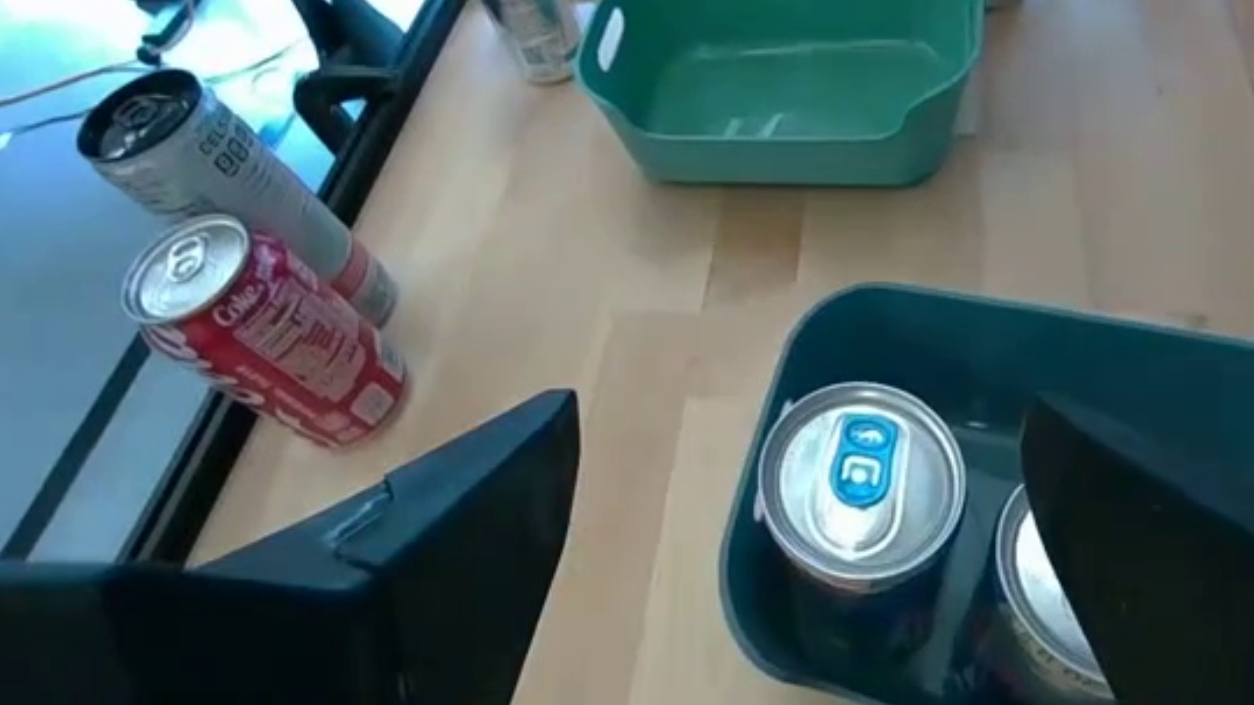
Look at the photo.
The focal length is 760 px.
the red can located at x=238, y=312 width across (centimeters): 6.4
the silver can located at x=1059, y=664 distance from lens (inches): 7.7
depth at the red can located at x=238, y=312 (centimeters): 30.2
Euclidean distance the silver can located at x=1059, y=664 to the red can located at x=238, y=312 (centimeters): 31.4
